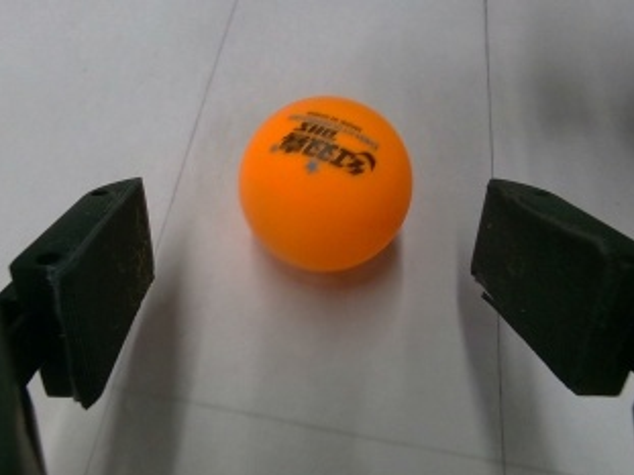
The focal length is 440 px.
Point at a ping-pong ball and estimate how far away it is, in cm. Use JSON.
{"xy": [325, 168], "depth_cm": 8.6}
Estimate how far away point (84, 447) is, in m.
0.095
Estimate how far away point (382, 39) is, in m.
0.159
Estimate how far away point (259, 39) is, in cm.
15.2
